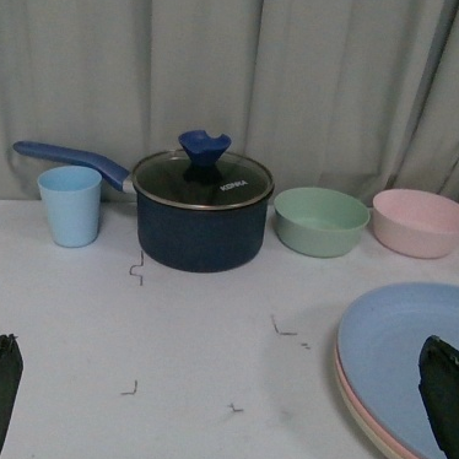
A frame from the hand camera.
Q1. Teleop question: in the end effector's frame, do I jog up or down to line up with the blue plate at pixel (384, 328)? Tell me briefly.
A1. Move down.

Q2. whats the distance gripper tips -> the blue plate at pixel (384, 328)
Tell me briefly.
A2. 42 cm from the fingertips.

